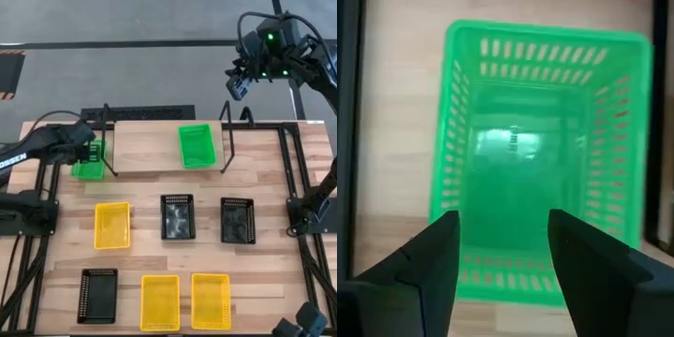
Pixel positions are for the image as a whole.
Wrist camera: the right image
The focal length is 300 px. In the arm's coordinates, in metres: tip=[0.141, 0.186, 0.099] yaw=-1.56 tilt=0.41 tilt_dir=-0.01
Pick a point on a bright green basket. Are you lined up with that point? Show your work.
Bright green basket: pixel (538, 141)
Spot straight below the gripper: (489, 207)
Error right in the picture ≈ 0.037 m
Error up in the picture ≈ 0.049 m
Picture right, in the arm's axes = (cos(yaw), sin(yaw)) = (cos(-1.56), sin(-1.56)) = (0.011, -1.000)
Picture up, in the arm's axes = (-sin(yaw), cos(yaw)) = (1.000, 0.011)
Move = error right × picture right + error up × picture up = 0.037 × (0.011, -1.000) + 0.049 × (1.000, 0.011) = (0.049, -0.036) m
New position = tip + move = (0.141, 0.186) + (0.049, -0.036) = (0.190, 0.150) m
Length of the move = √(0.049² + (-0.036)²) = 0.061 m
Lined up (within 0.02 m)? 0.061 ≥ 0.02, so no
